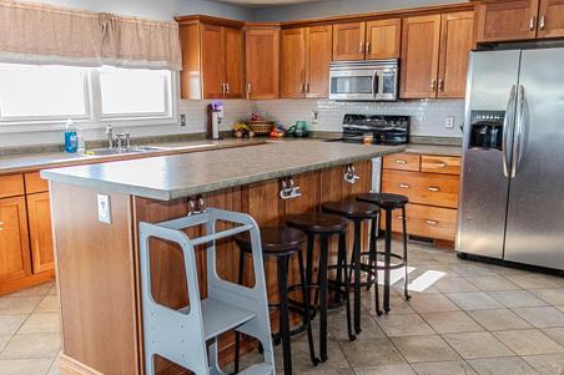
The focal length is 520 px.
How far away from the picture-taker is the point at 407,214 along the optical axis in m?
5.04

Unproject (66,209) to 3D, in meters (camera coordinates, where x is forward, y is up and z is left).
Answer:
(2.45, -0.11, 1.02)

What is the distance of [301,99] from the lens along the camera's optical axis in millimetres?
6107

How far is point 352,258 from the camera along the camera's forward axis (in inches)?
136

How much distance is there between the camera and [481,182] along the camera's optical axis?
432 cm

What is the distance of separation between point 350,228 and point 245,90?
2806mm

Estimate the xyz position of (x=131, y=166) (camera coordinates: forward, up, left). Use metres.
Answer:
(2.70, 0.11, 0.78)

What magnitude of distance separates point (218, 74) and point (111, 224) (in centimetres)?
370

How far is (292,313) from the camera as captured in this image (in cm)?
323

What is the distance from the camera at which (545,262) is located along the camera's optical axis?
13.6ft

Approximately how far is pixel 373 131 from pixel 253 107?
170cm

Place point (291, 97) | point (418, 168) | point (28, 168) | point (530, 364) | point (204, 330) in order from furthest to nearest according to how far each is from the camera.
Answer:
point (291, 97) > point (418, 168) > point (28, 168) > point (530, 364) > point (204, 330)

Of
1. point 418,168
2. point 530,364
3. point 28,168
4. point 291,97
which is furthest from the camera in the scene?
point 291,97

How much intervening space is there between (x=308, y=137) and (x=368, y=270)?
3007mm

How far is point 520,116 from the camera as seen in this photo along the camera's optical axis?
402 centimetres

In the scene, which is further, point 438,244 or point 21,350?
point 438,244

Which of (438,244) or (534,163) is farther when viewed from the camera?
(438,244)

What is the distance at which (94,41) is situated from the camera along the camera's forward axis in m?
4.72

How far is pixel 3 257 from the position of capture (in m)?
3.62

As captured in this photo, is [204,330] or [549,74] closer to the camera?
[204,330]

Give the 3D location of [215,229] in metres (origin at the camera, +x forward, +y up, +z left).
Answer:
(2.58, -0.21, 0.33)

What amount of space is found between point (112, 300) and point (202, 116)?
3.92 metres

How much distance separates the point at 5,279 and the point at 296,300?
210cm
